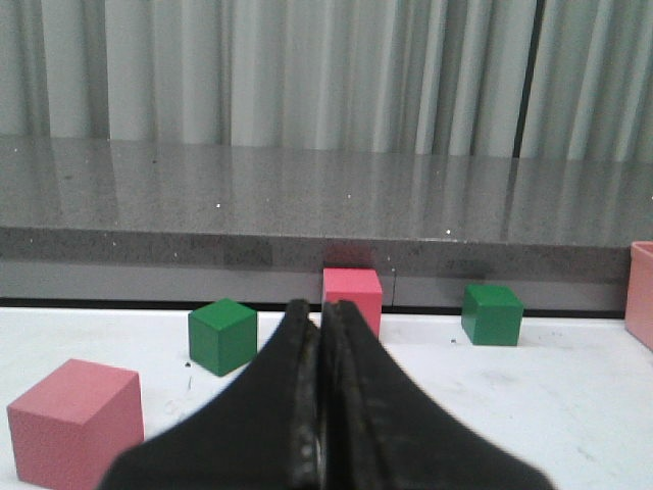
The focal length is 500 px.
In camera coordinates, the surface at 267,124 has a depth of 46.4in.
Out of the surface at 339,325 and the surface at 344,34, the one further from the camera is the surface at 344,34.
The Euclidean distance from the surface at 366,354 to the surface at 248,228 measures 19.8in.
The surface at 421,51 sits deeper in the scene than the surface at 366,354, by 41.4in.
Looking through the camera, the surface at 459,128 is about 46.8in away.
The surface at 421,51 lies at a distance from the surface at 339,325 of about 44.7in.
